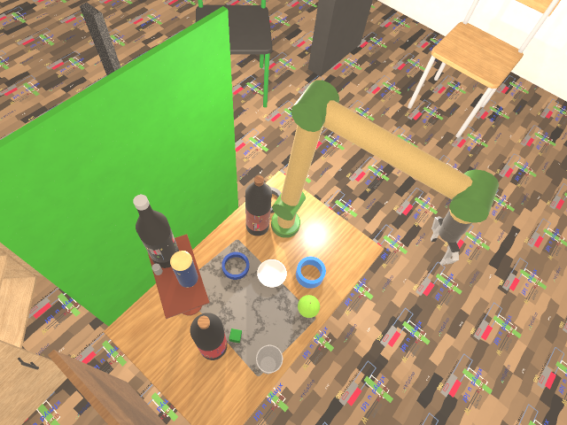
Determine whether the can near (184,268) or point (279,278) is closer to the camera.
the can near (184,268)
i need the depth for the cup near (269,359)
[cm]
127.3cm
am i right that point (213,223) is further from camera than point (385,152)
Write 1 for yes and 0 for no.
1
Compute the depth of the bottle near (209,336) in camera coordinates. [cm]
104.5cm
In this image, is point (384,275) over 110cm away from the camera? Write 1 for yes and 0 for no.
1
